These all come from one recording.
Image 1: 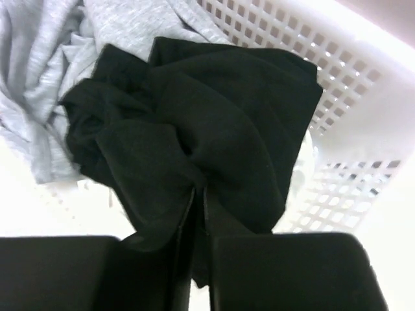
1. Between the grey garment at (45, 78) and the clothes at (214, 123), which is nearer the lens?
the clothes
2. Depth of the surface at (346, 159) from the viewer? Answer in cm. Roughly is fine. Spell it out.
nineteen centimetres
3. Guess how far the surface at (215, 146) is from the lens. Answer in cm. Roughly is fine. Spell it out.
thirteen centimetres
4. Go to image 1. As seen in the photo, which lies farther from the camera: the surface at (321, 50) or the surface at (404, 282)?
the surface at (404, 282)
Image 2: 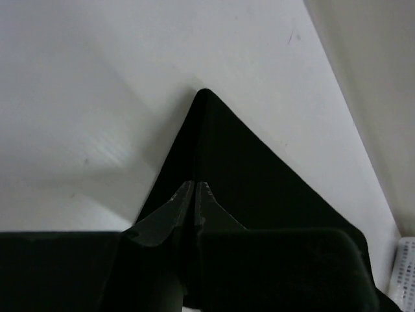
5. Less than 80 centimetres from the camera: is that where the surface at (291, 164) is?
yes
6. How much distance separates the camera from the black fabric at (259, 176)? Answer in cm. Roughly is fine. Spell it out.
twenty-eight centimetres
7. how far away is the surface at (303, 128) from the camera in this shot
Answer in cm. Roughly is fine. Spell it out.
thirty-five centimetres
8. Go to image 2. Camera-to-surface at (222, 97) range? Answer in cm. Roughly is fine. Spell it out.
twenty-five centimetres
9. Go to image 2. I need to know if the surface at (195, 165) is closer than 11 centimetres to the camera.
no
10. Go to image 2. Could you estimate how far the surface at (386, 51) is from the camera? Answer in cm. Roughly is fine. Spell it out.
thirty-seven centimetres
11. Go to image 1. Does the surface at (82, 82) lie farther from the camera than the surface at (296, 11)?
yes
